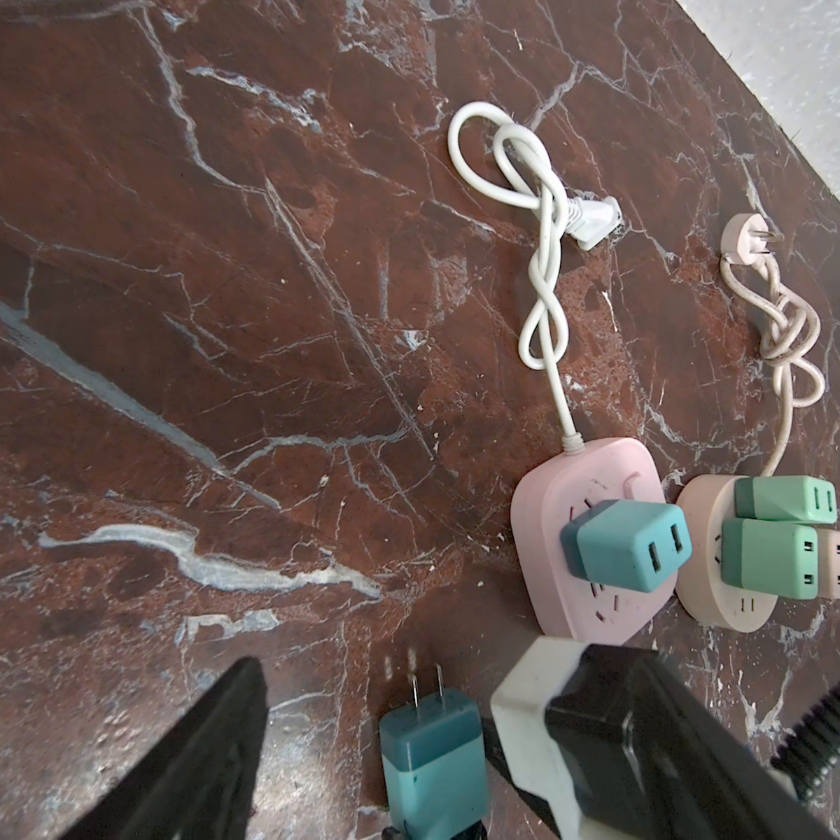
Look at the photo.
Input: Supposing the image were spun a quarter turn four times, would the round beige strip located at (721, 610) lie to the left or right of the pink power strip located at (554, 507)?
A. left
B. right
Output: B.
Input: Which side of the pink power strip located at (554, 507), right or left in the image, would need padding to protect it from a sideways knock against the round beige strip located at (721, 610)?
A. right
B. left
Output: A.
